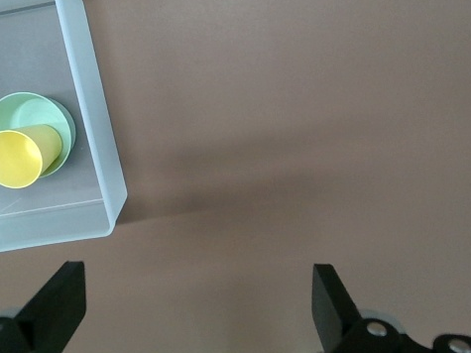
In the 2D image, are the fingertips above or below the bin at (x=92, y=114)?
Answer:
below
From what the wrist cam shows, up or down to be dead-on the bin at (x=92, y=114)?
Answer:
up
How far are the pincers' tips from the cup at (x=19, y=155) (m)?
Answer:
approximately 0.426m
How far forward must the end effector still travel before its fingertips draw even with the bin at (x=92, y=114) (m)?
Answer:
approximately 0.322m
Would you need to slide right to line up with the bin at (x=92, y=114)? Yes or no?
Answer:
no
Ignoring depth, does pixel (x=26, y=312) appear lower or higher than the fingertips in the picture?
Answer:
lower
